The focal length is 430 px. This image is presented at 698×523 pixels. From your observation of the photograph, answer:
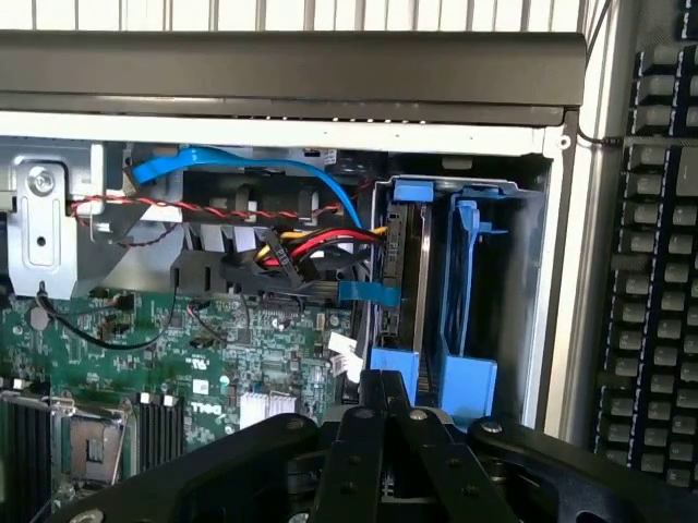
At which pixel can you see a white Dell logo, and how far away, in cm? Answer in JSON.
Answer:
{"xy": [206, 408], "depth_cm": 35.8}

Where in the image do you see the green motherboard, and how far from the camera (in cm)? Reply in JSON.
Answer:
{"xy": [164, 349], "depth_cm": 35.8}

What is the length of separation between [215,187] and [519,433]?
211mm

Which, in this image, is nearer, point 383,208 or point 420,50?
point 420,50

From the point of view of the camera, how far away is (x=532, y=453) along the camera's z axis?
0.088 m

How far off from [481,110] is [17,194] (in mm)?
283

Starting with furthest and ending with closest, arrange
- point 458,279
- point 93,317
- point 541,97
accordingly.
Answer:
point 93,317
point 458,279
point 541,97

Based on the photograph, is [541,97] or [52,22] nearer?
[541,97]

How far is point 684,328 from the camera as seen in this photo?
11.40 inches

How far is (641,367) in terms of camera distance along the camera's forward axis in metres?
0.296

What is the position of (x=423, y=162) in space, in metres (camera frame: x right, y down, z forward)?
(0.033, -0.045, 0.186)

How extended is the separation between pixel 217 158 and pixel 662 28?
30.0 cm

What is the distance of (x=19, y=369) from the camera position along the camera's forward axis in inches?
14.94

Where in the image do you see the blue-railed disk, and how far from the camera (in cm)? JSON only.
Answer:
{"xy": [409, 274], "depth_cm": 19.1}

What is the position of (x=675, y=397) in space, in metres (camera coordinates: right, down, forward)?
(0.226, 0.091, 0.294)

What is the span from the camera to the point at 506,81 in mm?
158

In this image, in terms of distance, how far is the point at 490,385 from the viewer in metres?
0.185

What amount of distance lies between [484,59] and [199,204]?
0.569 feet

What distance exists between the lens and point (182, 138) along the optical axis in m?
0.179

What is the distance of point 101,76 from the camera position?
180mm
